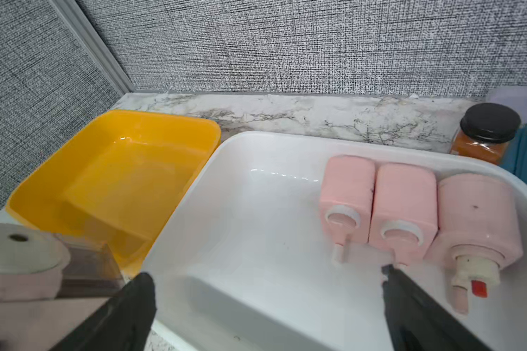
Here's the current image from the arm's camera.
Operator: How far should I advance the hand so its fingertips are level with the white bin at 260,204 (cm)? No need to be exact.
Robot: 23 centimeters
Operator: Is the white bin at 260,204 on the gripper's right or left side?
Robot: left
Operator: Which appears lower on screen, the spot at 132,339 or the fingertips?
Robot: the spot at 132,339
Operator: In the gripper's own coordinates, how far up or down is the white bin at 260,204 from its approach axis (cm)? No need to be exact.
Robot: down: 14 centimeters
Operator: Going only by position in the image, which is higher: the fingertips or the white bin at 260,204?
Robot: the white bin at 260,204
